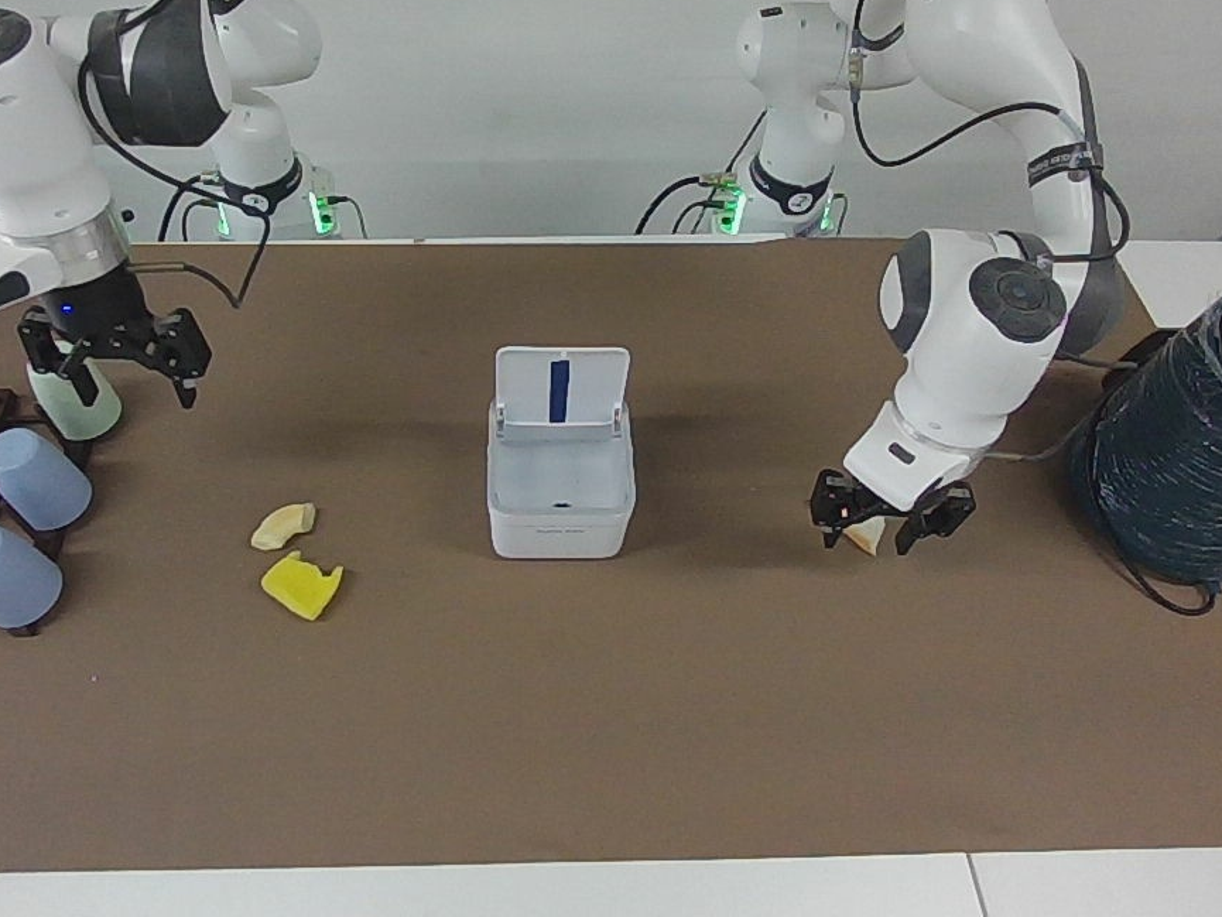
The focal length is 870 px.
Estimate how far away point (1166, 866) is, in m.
0.791
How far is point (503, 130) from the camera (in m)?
1.849
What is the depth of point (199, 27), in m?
0.650
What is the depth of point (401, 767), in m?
0.824
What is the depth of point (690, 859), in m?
0.783
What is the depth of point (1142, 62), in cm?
177.3
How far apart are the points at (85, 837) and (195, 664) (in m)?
0.171
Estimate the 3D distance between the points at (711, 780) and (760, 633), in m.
0.161
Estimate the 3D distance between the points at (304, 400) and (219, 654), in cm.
32.4
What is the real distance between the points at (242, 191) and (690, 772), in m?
0.990
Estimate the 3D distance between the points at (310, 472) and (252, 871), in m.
0.415
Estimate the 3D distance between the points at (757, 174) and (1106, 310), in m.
0.720
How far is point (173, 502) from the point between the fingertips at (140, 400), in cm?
21.8
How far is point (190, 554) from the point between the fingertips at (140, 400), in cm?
22.0
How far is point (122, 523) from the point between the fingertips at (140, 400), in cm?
23.2
